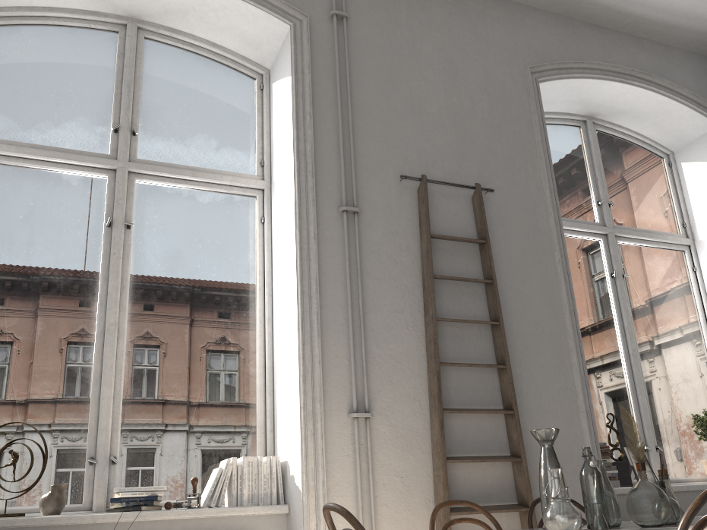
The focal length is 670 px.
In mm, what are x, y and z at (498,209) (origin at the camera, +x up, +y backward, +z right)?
(357, -4321, 928)

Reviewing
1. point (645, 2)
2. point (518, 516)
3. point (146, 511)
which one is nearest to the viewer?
point (146, 511)

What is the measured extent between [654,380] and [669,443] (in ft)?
1.51

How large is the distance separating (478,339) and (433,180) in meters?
1.00

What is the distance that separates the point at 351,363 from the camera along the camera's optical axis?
352 cm

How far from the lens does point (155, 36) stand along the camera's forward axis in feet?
14.3

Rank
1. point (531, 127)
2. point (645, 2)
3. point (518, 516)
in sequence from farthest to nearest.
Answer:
point (645, 2), point (531, 127), point (518, 516)

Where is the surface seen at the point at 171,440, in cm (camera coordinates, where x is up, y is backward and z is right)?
(-94, -356, -97)

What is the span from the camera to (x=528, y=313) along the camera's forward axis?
4125mm

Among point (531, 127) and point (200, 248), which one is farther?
point (531, 127)

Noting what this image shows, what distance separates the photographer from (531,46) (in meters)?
4.98

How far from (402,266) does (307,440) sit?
115 cm

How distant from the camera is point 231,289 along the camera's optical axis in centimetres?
398

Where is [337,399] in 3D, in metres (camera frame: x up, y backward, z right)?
(-0.69, -3.45, -0.08)

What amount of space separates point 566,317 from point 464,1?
236 centimetres

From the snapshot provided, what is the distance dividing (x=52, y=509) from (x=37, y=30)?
9.09ft

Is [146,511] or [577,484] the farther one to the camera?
[577,484]

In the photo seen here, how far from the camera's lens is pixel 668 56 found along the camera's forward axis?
5598mm

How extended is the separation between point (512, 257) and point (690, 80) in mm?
2692

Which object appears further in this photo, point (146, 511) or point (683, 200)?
point (683, 200)

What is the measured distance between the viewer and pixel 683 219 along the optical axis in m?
5.72

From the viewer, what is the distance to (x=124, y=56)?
4.22 m

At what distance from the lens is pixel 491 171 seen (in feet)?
14.5
